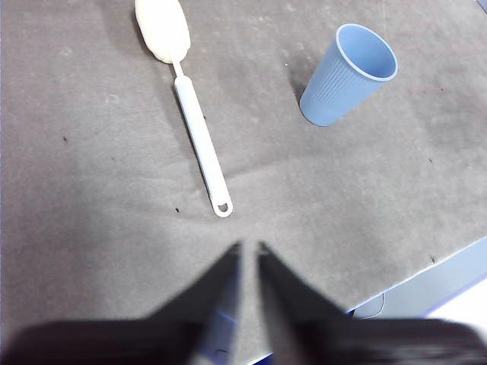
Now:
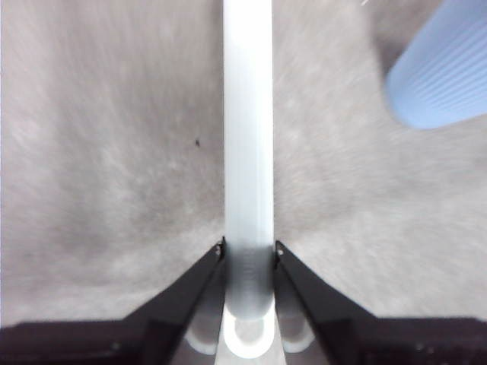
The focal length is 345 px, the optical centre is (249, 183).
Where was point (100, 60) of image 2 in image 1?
[151, 72]
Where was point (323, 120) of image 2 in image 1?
[269, 115]
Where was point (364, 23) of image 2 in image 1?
[286, 74]
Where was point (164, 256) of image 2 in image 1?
[191, 170]
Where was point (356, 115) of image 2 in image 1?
[286, 115]
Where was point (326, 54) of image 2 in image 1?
[269, 85]
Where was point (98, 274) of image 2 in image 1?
[155, 175]
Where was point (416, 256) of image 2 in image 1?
[322, 184]
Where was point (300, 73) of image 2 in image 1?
[256, 92]
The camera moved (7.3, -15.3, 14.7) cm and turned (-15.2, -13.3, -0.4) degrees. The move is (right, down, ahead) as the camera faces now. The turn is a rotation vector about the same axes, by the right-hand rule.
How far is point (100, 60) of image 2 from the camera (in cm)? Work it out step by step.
Same point in image 1: (151, 72)
Lens distortion: small
Corrected for the turn = (151, 72) rotated by (15.2, 13.3, 0.4) degrees = (228, -35)
Shift in x = 228 - 100 = 128 px
Pixels from centre = 228 - 249 = -21 px
Depth = (focal length * move right - pixels from centre * move ahead) / shift = (345 * 7.3 - (-21) * 14.7) / 128 = (2518.5 - (-308.7)) / 128 = 2827.2 / 128 = 22.1 cm
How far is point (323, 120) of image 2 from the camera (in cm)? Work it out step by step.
Same point in image 1: (269, 115)
Lens distortion: small
Corrected for the turn = (269, 115) rotated by (15.2, 13.3, 0.4) degrees = (360, 7)
Shift in y = 7 - 120 = -113 px
Pixels from centre = 7 - 183 = -176 px
Depth = (focal length * move down - pixels from centre * move ahead) / shift = (345 * (-15.3) - (-176) * 14.7) / (-113) = (-5278.5 - (-2587.2)) / (-113) = -2691.3 / (-113) = 23.8 cm
